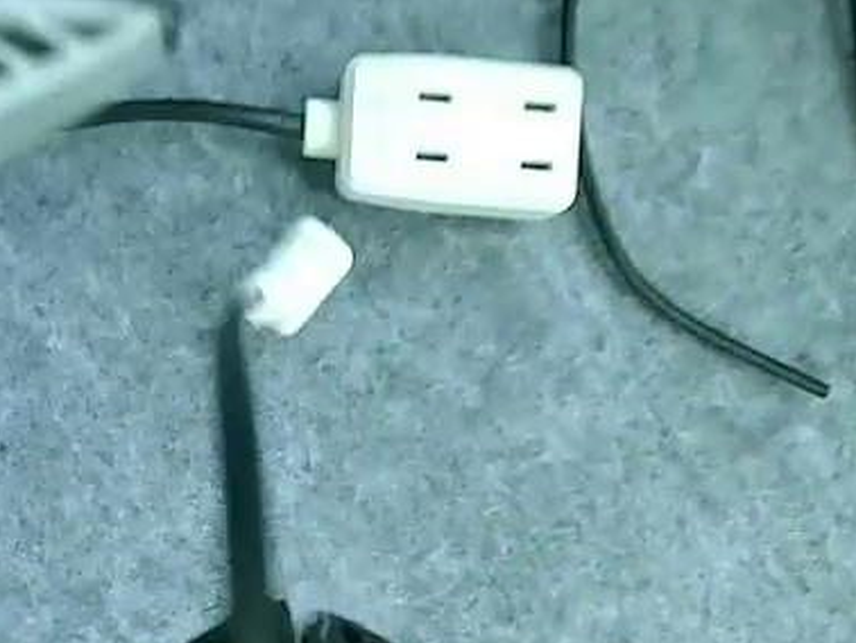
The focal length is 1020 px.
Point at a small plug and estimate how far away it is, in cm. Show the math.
Position in the image: (300, 275)
Opposite edges: (252, 324), (336, 232)
Size in the image = sqrt((336 - 252)^2 + (324 - 232)^2) = 125 px
Actual size: about 2.7 cm
Depth = focal length * actual size / size in the image = 1020 * 2.7 / 125 = 22.0 cm
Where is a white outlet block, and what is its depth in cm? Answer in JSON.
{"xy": [458, 134], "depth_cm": 20.7}
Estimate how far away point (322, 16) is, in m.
0.219
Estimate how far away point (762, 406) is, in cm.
24.8
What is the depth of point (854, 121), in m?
0.237
